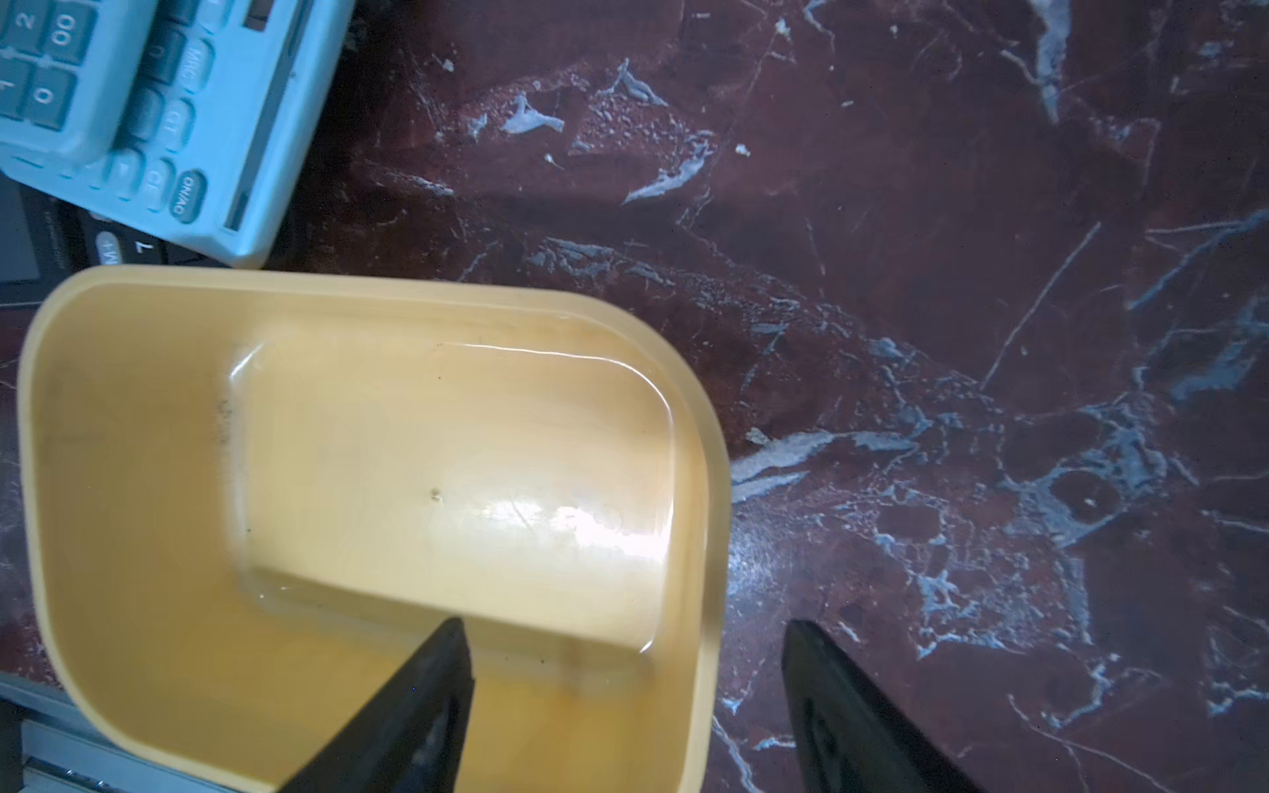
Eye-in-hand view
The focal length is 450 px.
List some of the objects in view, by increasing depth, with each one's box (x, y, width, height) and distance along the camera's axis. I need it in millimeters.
- blue calculator: [0, 0, 354, 267]; 166 mm
- yellow plastic bin: [19, 267, 711, 526]; 217 mm

